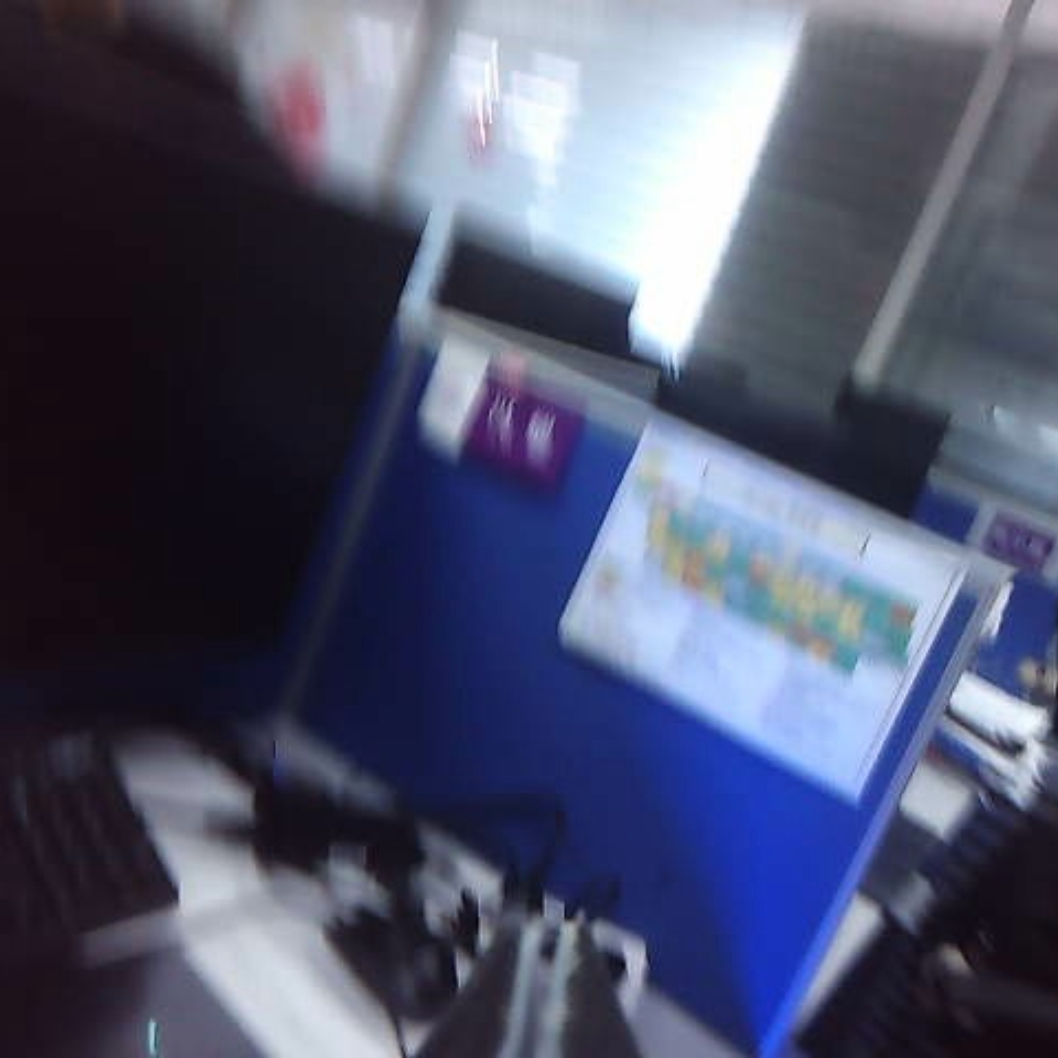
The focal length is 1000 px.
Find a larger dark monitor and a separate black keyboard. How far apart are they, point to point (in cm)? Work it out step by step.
Larger dark monitor: pixel (157, 325), depth ≈ 57.4 cm
Separate black keyboard: pixel (40, 858), depth ≈ 61.5 cm
Offset in the image plane ≈ 33.1 cm
Depth offset = 61.5 - 57.4 = 4.1 cm
Straight-line distance = √(offset in the image plane² + depth offset²) = √(33.1² + 4.1²) = 33.4 cm
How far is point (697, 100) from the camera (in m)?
2.635
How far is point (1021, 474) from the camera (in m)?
2.320
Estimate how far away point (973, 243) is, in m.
2.390
